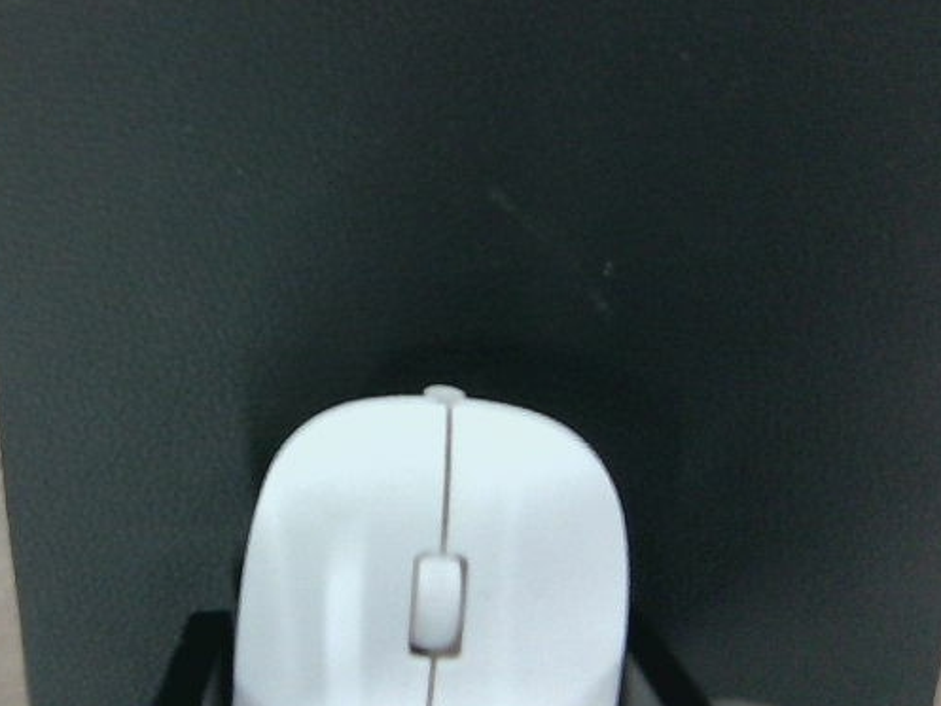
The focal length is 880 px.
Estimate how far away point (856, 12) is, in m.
0.132
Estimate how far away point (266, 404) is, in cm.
14.9
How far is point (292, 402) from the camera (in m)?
0.148
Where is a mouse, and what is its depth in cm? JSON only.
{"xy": [430, 616], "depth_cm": 13.3}
